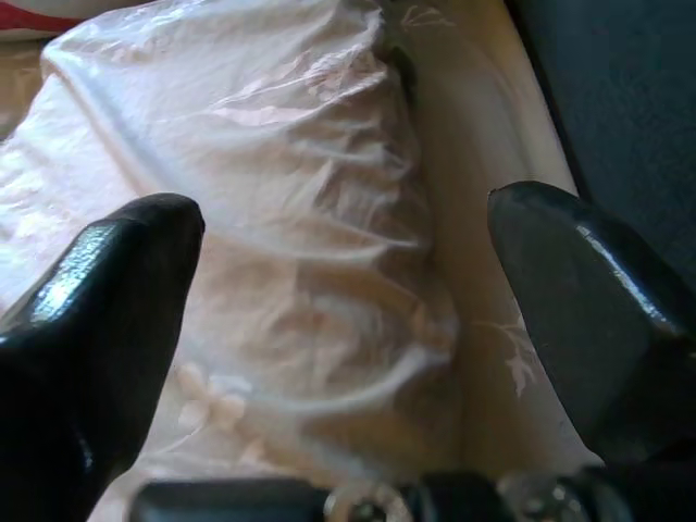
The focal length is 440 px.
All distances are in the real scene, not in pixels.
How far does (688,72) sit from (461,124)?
0.229 meters

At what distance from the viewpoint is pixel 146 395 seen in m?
0.074

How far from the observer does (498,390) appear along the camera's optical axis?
30.5cm

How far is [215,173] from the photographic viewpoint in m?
0.277

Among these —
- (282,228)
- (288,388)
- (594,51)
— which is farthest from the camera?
(594,51)

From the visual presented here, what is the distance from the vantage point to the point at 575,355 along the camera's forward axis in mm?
73

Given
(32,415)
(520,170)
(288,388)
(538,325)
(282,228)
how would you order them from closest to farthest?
(32,415) < (538,325) < (288,388) < (282,228) < (520,170)

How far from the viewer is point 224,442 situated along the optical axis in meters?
0.176

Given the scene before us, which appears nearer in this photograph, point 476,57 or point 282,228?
point 282,228

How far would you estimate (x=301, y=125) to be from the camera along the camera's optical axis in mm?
283

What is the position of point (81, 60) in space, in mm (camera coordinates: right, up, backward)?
(-251, 182, -413)

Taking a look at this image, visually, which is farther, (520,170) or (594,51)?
(520,170)

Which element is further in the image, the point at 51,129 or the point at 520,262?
the point at 51,129

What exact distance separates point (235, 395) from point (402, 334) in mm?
88

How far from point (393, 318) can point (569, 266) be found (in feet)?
0.521

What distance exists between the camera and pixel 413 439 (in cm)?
19.6

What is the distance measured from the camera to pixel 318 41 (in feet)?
1.093

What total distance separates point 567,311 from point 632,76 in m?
0.286

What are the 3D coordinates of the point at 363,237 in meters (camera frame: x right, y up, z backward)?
(0.009, 0.009, -0.235)

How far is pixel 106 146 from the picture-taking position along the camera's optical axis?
0.329m

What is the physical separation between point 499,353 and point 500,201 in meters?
0.252

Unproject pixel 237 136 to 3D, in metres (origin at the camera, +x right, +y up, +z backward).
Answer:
(-0.074, 0.079, -0.296)

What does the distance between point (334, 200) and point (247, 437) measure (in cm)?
13.0
